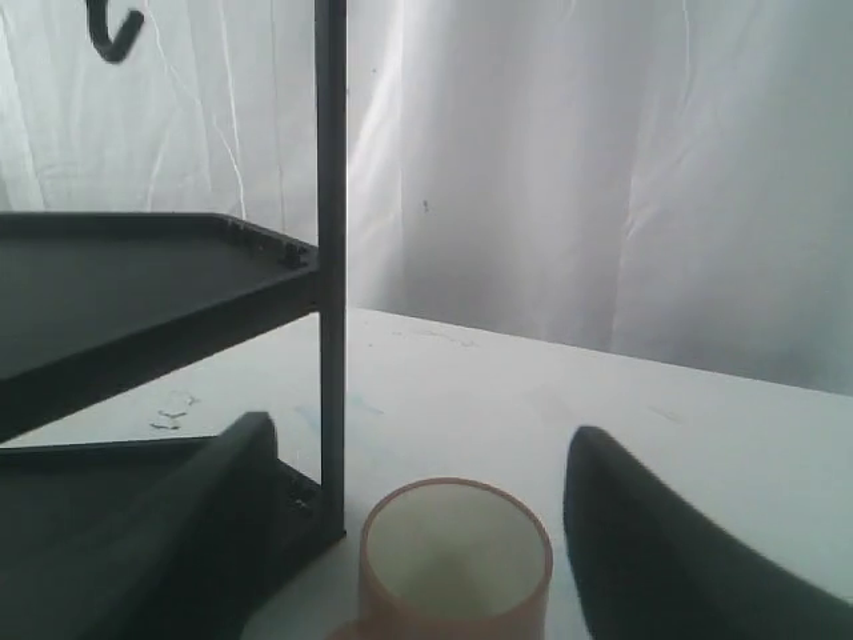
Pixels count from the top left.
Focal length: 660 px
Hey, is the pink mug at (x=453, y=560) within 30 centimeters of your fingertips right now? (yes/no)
Yes

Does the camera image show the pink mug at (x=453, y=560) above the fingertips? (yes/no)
No

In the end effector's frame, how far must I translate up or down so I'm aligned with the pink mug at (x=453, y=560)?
Down: 13.5 centimeters

